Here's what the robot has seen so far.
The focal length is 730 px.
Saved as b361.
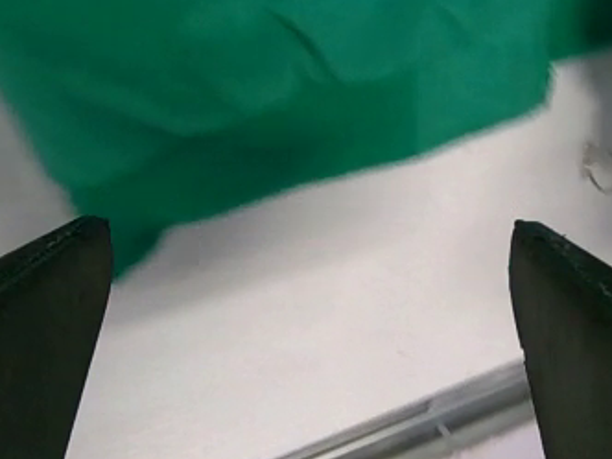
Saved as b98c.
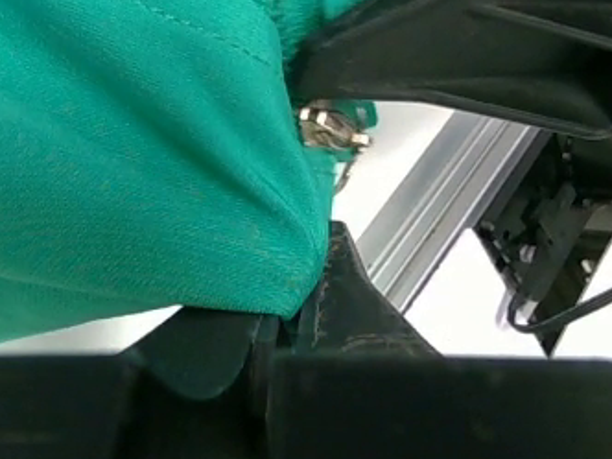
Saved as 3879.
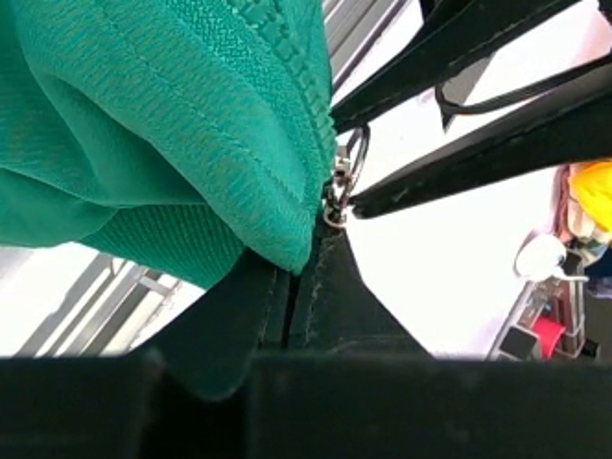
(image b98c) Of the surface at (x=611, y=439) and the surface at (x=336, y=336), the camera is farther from the surface at (x=336, y=336).
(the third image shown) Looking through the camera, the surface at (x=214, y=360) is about 80 mm away.
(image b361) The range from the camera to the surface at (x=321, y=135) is 229 mm.
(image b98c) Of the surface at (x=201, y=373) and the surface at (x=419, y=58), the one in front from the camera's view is the surface at (x=201, y=373).
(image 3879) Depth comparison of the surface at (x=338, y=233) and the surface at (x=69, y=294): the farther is the surface at (x=69, y=294).
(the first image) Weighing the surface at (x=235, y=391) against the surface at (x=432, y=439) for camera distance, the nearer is the surface at (x=235, y=391).
